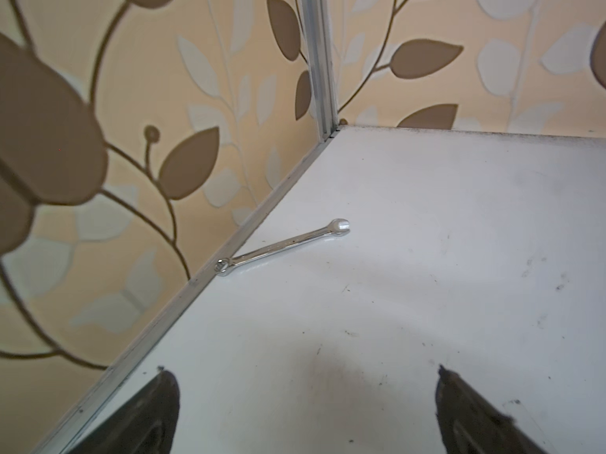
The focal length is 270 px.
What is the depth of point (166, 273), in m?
0.325
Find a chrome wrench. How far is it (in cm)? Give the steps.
Location: (282, 247)
Edge pixels: (215, 267), (349, 223)
Apparent span = √((349 - 215)² + (267 - 223)²) = 141 px
Physical span ≈ 16.9 cm
Distance = focal length · physical span / apparent span = 270 · 16.9 / 141 = 32.4 cm
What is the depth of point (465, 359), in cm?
20.2
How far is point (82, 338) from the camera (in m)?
0.265
